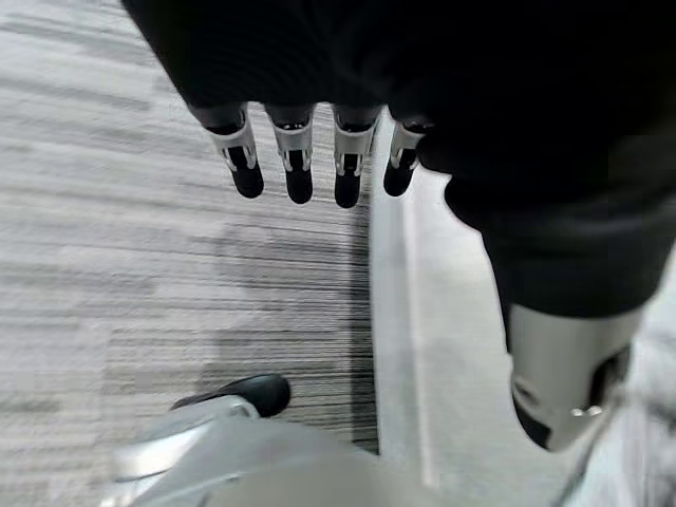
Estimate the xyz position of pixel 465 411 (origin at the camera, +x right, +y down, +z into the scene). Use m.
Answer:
(0.101, 0.117, 0.281)

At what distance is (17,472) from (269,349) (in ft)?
1.188

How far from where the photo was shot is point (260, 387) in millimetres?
531

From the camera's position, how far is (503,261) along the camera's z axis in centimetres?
6.9

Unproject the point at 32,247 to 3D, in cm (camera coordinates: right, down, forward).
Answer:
(-46.7, -3.8, 49.2)

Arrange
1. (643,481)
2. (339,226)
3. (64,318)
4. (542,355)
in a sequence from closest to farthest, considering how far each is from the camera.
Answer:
(542,355)
(643,481)
(64,318)
(339,226)

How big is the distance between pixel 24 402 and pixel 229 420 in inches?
16.19

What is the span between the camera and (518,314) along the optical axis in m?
0.074

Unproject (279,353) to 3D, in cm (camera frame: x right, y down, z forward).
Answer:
(-11.3, 13.7, 56.3)

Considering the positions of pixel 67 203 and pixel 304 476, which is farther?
pixel 67 203

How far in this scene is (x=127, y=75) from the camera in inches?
23.43

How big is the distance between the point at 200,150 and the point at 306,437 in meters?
0.566

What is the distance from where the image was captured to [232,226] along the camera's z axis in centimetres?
58.7

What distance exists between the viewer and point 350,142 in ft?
0.496

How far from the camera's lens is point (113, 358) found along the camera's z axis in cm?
49.3

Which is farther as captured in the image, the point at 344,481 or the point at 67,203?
the point at 67,203

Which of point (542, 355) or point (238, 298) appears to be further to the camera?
point (238, 298)

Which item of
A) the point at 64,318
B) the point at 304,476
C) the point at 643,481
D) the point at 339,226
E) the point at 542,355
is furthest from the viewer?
the point at 339,226

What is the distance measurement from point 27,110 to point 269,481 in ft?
2.333

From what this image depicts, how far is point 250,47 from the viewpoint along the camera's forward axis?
0.212ft

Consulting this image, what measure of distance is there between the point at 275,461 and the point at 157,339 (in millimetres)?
422

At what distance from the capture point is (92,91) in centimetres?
57.0

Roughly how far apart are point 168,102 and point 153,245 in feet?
0.894
